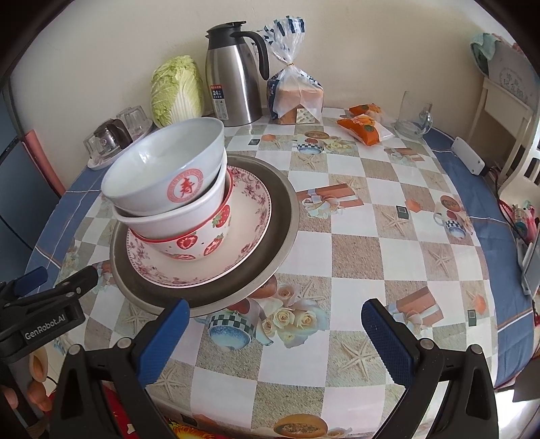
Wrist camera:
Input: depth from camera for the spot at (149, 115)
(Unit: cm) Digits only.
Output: 56.0
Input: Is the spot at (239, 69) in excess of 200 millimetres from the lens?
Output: Yes
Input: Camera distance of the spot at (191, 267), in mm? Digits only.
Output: 207
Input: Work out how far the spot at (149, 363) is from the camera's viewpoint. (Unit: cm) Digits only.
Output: 5.9
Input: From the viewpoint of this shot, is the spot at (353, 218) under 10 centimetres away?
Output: No
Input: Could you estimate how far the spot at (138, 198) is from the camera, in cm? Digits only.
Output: 10.9
